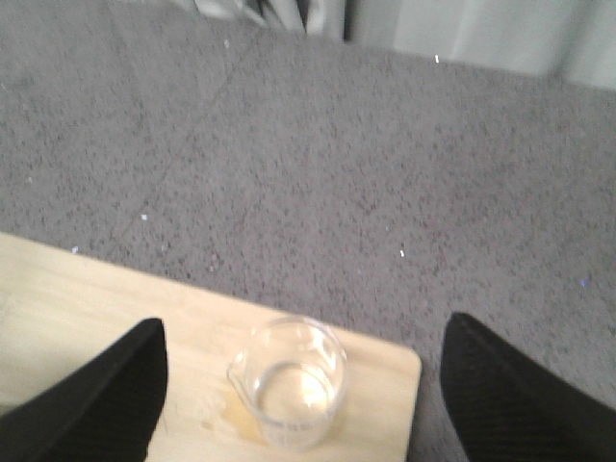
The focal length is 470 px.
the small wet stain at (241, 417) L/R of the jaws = Left.
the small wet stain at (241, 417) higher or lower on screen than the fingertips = Lower.
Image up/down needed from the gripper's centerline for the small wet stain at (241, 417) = Down.
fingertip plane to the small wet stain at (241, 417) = 9.4 centimetres.
